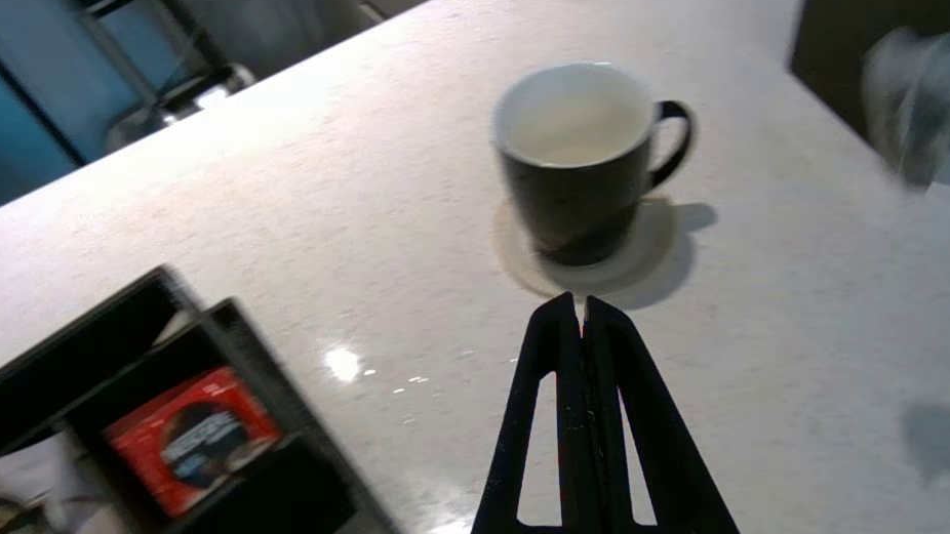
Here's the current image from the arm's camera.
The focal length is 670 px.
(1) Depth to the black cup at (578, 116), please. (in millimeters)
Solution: about 390 millimeters
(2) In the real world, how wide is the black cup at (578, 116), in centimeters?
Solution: about 10.0 centimeters
